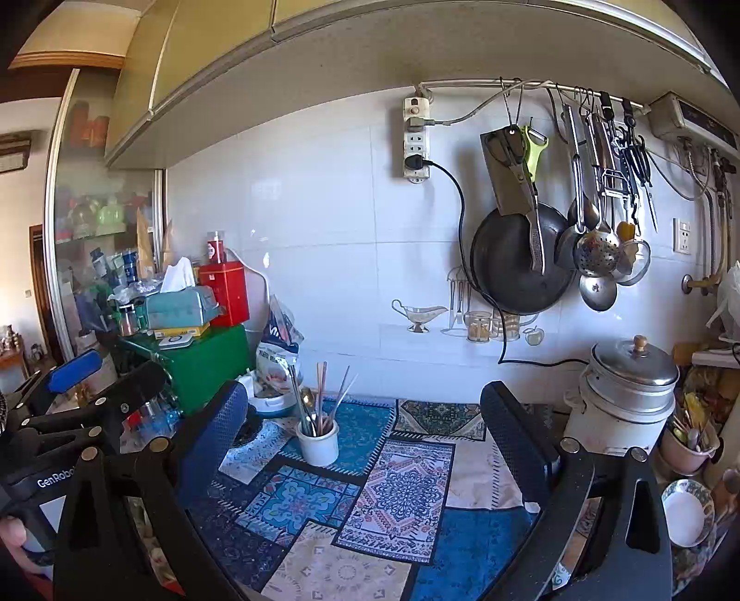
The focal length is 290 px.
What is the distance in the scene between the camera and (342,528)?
15.67 inches

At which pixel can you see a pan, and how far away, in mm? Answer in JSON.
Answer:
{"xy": [514, 264], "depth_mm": 482}

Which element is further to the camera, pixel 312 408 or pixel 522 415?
pixel 312 408

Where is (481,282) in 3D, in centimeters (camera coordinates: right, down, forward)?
(24.0, -4.7, 53.8)

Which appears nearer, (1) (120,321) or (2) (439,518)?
(2) (439,518)

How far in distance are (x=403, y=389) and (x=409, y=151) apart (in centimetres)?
58.1

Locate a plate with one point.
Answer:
(685, 513)

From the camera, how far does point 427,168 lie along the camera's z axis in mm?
542

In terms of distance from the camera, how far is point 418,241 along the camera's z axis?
61.7cm

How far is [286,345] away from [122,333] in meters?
0.59

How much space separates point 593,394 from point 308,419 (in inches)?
23.93

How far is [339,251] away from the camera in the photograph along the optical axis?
694 millimetres

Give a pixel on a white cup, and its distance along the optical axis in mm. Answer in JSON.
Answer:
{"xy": [318, 444], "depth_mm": 542}

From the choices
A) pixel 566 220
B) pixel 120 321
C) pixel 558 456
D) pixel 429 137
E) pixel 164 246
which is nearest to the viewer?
pixel 558 456

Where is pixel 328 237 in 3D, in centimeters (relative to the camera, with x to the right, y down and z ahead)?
(-8.5, -17.0, 69.4)

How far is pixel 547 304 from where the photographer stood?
0.50 metres

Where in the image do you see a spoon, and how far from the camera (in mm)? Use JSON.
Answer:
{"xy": [306, 399], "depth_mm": 615}

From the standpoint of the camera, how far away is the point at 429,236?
0.61 metres

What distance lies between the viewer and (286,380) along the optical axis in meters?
0.71

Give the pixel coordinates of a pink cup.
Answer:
(687,451)

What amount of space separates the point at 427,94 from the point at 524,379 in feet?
2.30

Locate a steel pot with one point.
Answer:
(632, 393)

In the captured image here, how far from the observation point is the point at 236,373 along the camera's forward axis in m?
0.77
